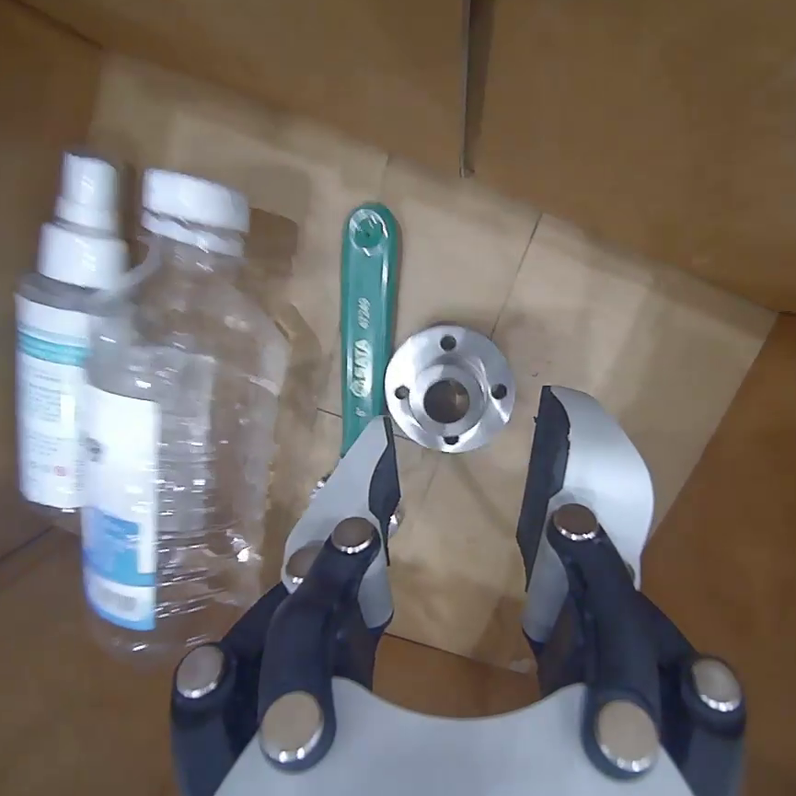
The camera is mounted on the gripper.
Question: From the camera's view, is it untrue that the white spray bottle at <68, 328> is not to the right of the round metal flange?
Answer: no

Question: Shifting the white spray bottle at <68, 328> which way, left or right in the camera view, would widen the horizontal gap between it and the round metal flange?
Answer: left

